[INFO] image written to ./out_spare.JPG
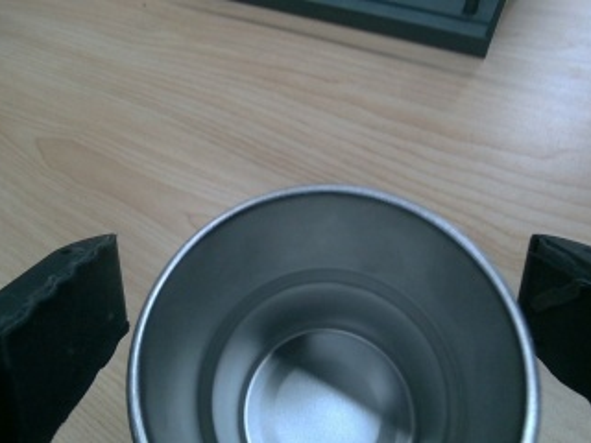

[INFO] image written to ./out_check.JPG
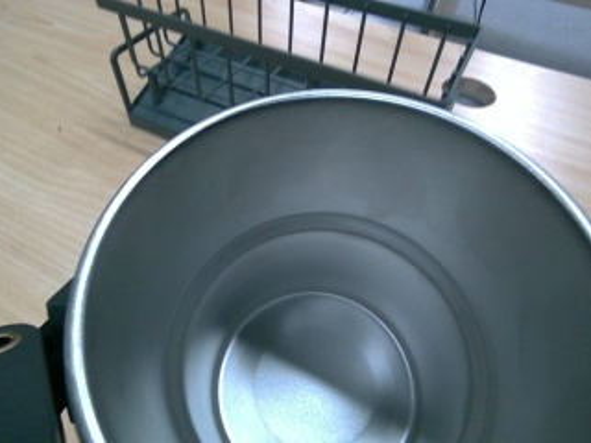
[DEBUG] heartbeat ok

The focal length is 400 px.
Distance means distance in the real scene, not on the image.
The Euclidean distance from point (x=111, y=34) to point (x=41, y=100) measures 4.8 inches.
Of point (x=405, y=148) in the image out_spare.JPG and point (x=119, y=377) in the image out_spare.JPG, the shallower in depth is point (x=119, y=377) in the image out_spare.JPG.
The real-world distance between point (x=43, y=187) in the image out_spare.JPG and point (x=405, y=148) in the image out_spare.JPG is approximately 8.1 inches.
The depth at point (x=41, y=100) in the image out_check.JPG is 13.5 inches.
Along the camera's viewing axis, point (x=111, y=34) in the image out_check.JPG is 16.5 inches out.
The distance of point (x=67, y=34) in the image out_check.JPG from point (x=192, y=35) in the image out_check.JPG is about 10.4 inches.
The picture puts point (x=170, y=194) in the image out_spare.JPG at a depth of 8.5 inches.
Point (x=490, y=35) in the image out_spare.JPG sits 10.0 inches from the camera.
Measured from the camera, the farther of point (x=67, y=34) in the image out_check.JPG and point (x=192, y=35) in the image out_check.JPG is point (x=67, y=34) in the image out_check.JPG.
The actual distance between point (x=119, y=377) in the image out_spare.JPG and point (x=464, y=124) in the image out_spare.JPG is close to 8.4 inches.
